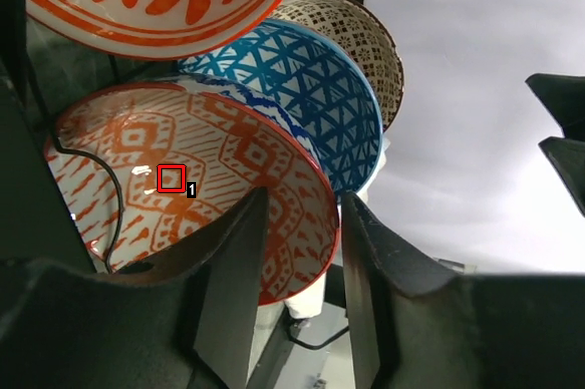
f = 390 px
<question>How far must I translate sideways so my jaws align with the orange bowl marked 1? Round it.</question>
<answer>Centering the tool tip on the orange bowl marked 1 calls for a sideways translation of 6 cm to the left.</answer>
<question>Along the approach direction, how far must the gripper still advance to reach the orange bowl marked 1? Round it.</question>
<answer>The forward distance from the fingertips along the tool axis to the orange bowl marked 1 is 2 cm.</answer>
